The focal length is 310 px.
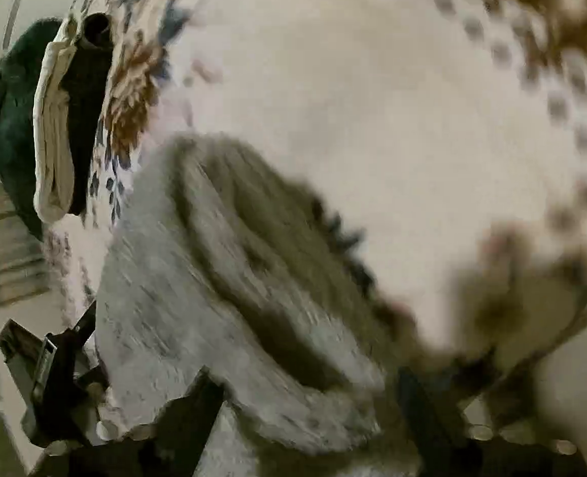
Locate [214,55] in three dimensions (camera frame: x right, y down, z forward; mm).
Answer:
(-62, -145, 209)

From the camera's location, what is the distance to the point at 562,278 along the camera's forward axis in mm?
113

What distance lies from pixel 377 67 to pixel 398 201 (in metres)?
0.076

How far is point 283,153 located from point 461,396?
190mm

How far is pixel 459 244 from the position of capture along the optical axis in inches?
5.75

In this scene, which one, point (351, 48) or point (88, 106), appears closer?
point (351, 48)

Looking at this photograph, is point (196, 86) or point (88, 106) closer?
point (196, 86)

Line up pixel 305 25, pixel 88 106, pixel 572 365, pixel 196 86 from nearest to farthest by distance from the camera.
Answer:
pixel 572 365
pixel 305 25
pixel 196 86
pixel 88 106

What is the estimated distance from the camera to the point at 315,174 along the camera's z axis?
187 millimetres

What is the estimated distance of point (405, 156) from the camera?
15.5cm

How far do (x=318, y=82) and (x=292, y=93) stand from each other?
18 millimetres

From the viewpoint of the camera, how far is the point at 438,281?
15.6 cm

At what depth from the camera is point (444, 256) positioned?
0.499 ft

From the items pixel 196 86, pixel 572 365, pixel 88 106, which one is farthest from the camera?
pixel 88 106

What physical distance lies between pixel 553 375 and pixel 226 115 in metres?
0.275

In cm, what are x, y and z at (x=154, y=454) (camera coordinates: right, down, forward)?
(-3.8, 5.5, 6.2)

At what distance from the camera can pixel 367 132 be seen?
16.3cm

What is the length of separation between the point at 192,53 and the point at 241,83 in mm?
77

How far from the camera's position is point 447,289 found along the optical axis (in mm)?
154

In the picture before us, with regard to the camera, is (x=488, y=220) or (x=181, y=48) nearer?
(x=488, y=220)

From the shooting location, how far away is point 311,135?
0.179 m

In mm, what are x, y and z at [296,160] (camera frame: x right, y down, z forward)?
(1, -49, 190)

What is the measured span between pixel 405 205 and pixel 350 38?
101 millimetres
